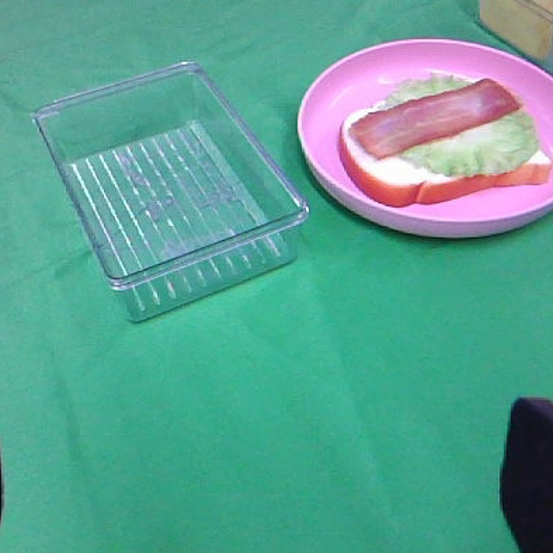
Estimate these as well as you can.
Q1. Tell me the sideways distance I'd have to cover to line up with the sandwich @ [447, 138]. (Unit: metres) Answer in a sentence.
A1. The lateral move that lines the hand up with the sandwich @ [447, 138] is 0.148 m to the right.

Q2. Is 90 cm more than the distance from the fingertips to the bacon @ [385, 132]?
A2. yes

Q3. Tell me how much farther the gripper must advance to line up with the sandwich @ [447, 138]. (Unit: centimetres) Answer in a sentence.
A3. For the fingertips to be even with the sandwich @ [447, 138], the arm must advance 40.0 cm.

